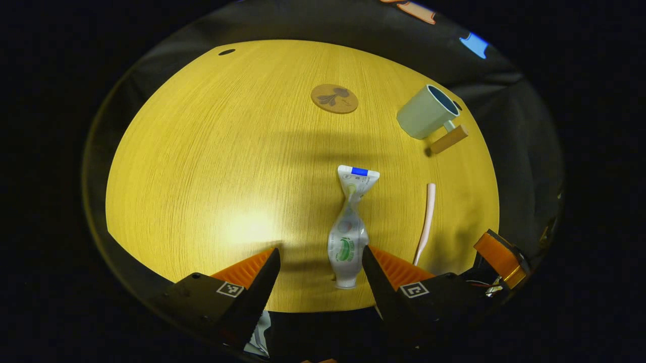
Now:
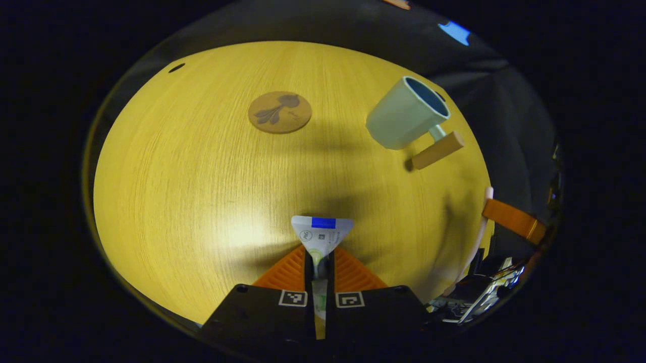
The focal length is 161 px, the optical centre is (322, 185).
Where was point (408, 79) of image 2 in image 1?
[430, 87]
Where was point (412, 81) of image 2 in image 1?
[433, 89]
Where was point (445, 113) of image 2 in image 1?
[456, 112]
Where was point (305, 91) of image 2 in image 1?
[352, 87]
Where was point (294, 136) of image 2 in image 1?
[347, 117]
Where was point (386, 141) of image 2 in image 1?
[411, 131]
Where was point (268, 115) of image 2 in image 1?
[327, 99]
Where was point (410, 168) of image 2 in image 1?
[428, 154]
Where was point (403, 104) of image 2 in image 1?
[425, 103]
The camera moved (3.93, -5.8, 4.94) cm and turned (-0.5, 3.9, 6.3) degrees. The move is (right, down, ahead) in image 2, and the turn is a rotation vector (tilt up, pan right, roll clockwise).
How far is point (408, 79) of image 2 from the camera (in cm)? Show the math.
In image 1: (430, 87)
Lens distortion: too large to triangulate
Estimated depth: about 12.4 cm
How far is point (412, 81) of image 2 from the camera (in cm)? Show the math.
In image 1: (433, 89)
Lens distortion: too large to triangulate
Estimated depth: about 12.9 cm
